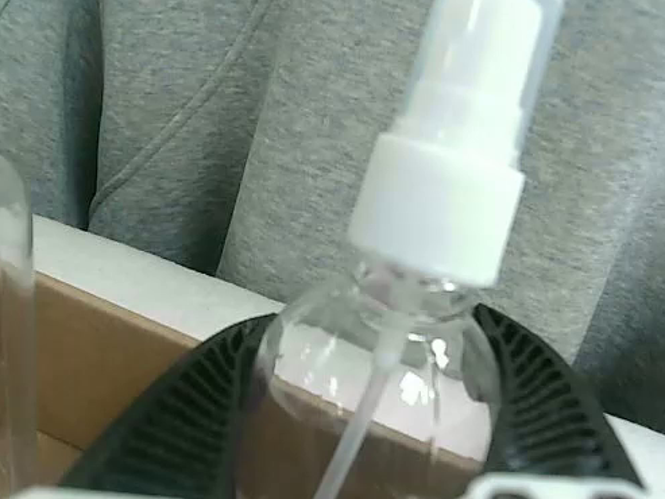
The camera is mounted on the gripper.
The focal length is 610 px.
Which is nearer to the camera, would you say: point <385, 363> or point <287, 196>?
Point <385, 363>.

Which is nearer to the camera, would you say: point <287, 467> or point <635, 111>?
Point <287, 467>.

What's the range from the camera to point <285, 101>?
0.252 metres.

what is distance of point <292, 202> to the camera
0.260 metres.

How far would I have to move to get from point <287, 196> to point <292, 202> in a straight line?
0.003 metres.

Depth to point <320, 81>, please.
0.248 metres.

distance from point <635, 111> to point <385, 363>?
0.183 metres.

